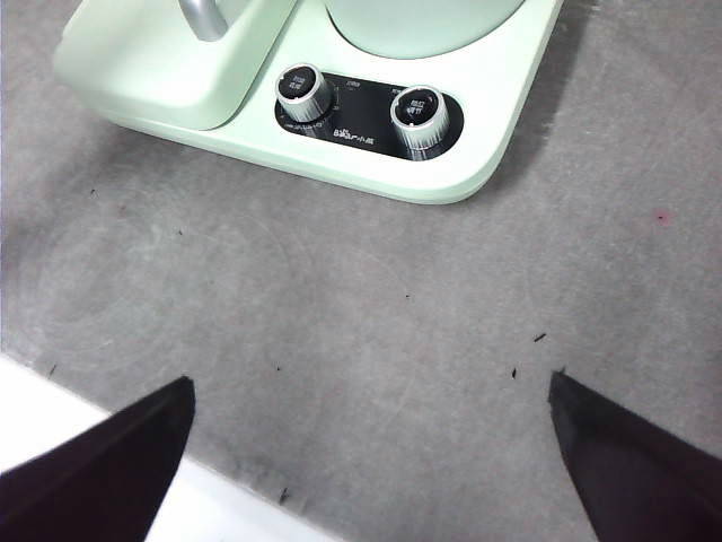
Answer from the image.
Prompt: from the fingertips, is the knob seen at <301, 89> under 500mm away
Answer yes or no.
Response: Yes.

